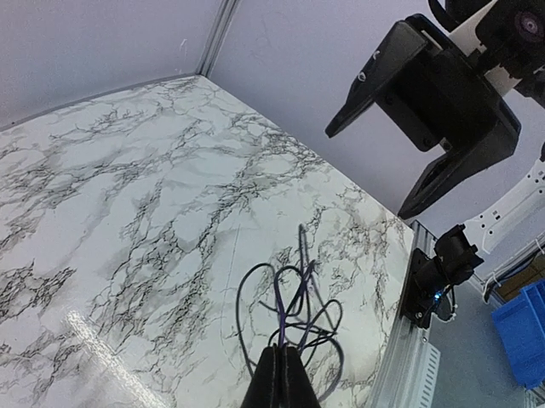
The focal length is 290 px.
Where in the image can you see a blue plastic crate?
[522,336]

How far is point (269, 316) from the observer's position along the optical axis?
346mm

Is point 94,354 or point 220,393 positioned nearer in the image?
point 94,354

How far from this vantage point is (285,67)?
2.190 feet

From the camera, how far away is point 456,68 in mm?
125

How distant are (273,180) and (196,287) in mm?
268

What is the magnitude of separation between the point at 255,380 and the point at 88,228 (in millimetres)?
339

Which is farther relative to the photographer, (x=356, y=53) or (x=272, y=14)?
(x=272, y=14)

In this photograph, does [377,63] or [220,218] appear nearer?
[377,63]

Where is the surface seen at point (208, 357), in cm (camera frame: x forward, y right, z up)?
(28.0, -7.6, -16.1)

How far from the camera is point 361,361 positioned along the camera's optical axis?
0.350 metres

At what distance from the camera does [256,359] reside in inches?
11.80

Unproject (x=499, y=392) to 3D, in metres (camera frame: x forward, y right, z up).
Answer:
(0.402, 0.476, -0.392)

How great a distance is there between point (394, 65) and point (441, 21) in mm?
105

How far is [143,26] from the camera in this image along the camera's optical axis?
0.485 meters

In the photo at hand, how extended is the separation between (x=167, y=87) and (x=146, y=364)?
0.594m

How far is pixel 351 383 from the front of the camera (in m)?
0.321

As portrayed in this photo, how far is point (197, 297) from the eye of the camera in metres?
0.323
